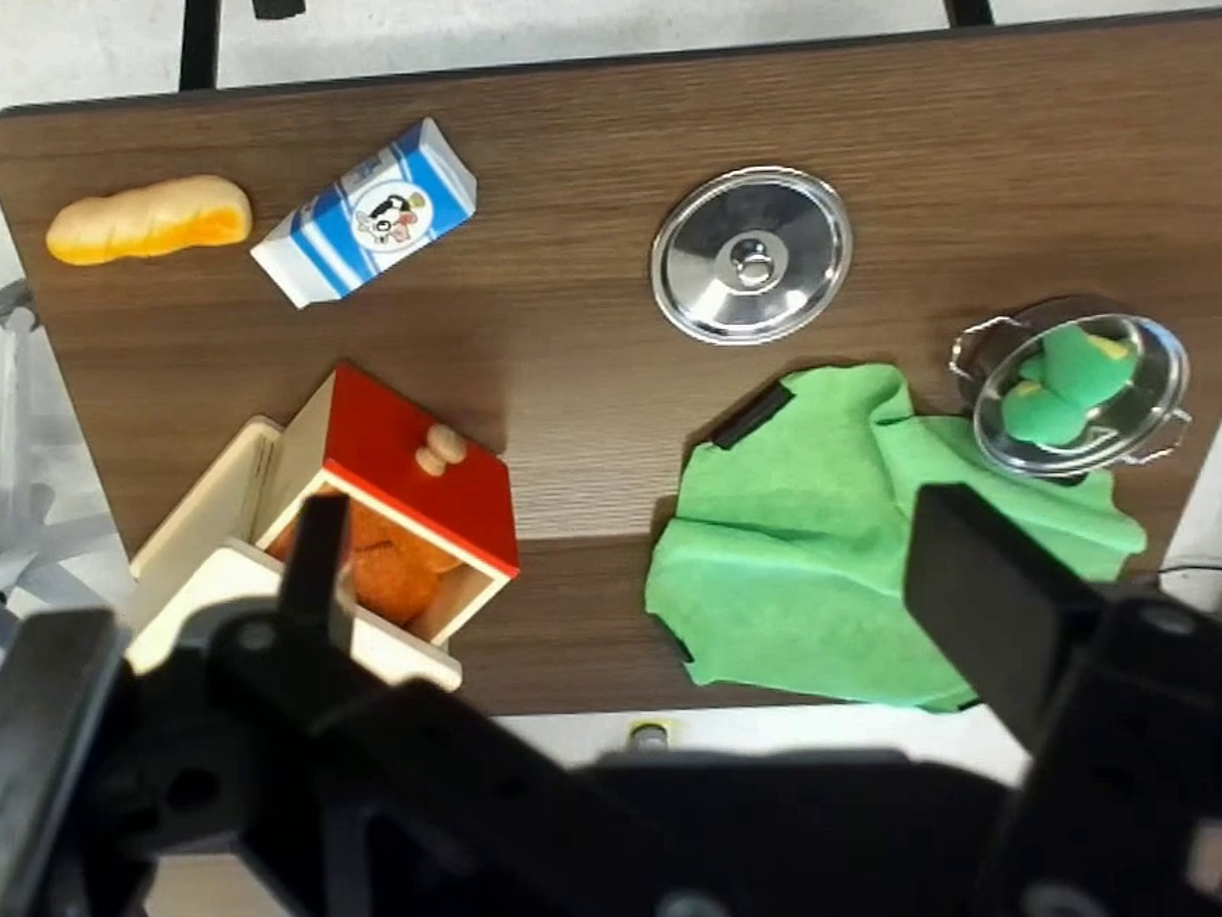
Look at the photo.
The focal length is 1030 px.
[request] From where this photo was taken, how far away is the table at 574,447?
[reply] The camera is 22.9 inches from the table at 574,447.
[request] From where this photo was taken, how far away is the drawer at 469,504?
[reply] The camera is 21.2 inches from the drawer at 469,504.
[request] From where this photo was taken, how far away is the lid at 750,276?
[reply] The camera is 20.1 inches from the lid at 750,276.
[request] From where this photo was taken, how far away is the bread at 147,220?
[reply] The camera is 19.1 inches from the bread at 147,220.
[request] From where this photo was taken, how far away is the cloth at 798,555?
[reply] The camera is 23.6 inches from the cloth at 798,555.
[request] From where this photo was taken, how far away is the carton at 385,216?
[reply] The camera is 18.2 inches from the carton at 385,216.
